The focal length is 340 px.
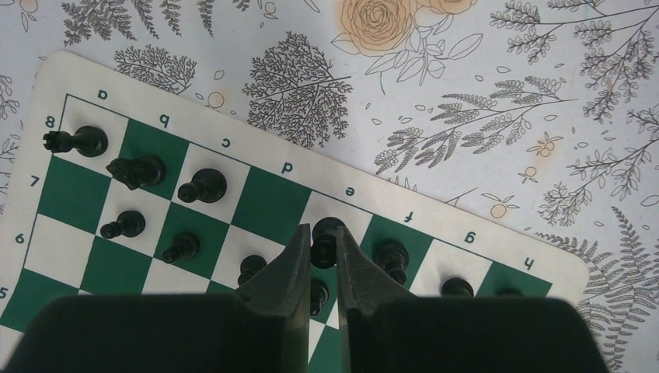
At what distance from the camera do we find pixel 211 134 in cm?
18.8

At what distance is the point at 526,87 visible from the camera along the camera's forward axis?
0.18m

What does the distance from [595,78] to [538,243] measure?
94mm

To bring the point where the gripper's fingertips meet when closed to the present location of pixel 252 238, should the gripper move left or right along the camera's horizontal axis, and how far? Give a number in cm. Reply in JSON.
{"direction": "left", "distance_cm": 4.4}

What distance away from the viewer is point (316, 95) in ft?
0.60

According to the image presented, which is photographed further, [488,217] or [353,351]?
[488,217]

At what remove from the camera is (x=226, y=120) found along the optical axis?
0.612 feet

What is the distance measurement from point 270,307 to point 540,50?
192mm

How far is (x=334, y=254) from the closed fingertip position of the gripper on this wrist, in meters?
0.01

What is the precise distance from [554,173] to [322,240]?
13.6 centimetres

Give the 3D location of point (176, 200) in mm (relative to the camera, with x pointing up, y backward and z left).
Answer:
(-6, -194, 90)

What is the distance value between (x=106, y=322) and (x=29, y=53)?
9.17 inches

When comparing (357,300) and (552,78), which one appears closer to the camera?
(357,300)

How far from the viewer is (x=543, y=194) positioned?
18.7 centimetres

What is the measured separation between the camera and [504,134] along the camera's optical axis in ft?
0.60

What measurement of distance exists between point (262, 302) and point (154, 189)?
0.510 feet

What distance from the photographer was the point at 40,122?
0.19 m

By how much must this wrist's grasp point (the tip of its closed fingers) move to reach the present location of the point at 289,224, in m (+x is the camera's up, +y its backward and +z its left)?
(-0.001, -0.044, 0.022)

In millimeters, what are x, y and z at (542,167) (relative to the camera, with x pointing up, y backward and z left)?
(12, -185, -117)

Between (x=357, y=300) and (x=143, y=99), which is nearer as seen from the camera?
(x=357, y=300)

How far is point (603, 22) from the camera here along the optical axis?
0.17 m

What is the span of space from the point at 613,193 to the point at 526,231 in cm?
5.1

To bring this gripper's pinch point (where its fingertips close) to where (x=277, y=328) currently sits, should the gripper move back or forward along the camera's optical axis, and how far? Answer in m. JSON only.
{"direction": "back", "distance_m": 0.103}

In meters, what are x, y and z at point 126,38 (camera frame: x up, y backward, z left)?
(0.084, -0.183, 0.114)

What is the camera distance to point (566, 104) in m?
0.18
